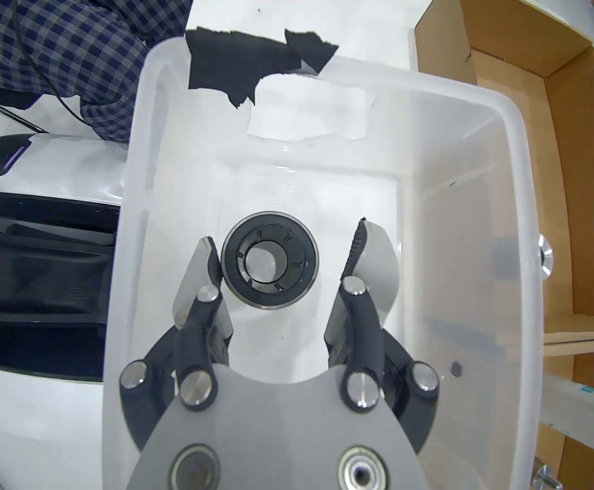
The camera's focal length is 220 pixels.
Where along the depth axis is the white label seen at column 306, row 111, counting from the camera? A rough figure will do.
19 centimetres
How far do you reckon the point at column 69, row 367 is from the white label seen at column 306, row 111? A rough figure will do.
55 centimetres
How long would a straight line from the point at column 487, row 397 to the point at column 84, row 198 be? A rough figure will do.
57 centimetres
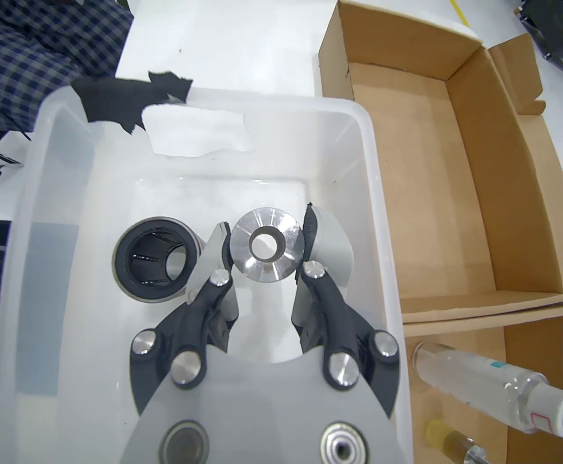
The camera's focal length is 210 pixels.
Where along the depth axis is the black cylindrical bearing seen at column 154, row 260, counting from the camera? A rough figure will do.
15 centimetres
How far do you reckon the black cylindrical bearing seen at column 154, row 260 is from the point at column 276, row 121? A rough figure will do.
13 centimetres
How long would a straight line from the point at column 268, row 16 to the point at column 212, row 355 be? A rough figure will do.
40 centimetres
